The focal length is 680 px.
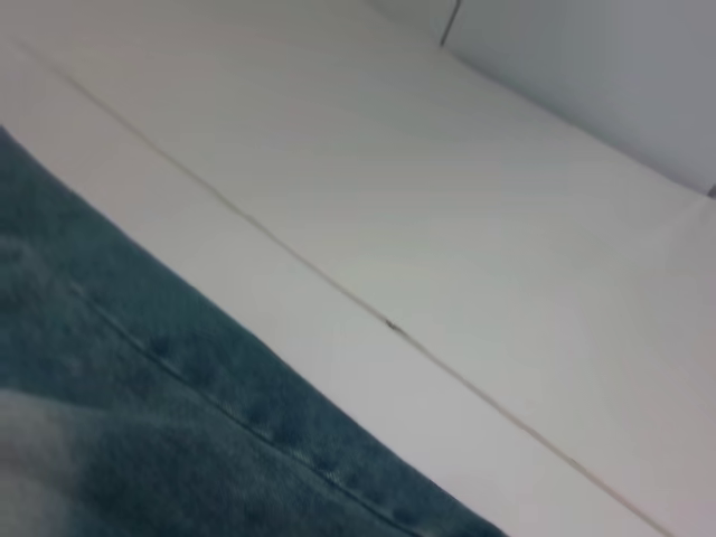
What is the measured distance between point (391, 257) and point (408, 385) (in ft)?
0.324

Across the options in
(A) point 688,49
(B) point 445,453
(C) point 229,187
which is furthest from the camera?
(A) point 688,49

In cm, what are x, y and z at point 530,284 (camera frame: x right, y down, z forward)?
(11.1, 1.0, 45.3)

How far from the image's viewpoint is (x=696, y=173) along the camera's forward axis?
0.661 meters

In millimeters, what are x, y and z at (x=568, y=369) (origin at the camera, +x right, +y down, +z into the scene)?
(119, 58, 398)

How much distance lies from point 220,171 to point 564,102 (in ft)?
1.301

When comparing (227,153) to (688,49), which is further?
(688,49)

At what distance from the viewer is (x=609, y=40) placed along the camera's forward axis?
0.642 meters

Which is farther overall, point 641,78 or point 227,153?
point 641,78

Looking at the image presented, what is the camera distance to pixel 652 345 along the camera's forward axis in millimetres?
447

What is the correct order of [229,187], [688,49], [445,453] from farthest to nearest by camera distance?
[688,49] → [229,187] → [445,453]

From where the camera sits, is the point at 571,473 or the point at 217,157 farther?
the point at 217,157

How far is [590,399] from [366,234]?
0.167 meters

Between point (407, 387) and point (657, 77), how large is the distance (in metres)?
0.450

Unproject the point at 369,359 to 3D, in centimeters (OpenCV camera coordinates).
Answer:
(0.2, 4.7, 35.4)

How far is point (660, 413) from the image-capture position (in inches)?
15.61

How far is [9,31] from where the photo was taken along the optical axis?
0.488m

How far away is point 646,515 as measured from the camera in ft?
1.116

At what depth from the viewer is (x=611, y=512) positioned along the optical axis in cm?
33.4

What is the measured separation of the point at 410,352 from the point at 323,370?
54 millimetres

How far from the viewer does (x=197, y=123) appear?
0.479m

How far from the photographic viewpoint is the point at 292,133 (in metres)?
0.512

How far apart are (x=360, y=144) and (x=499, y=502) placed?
307mm
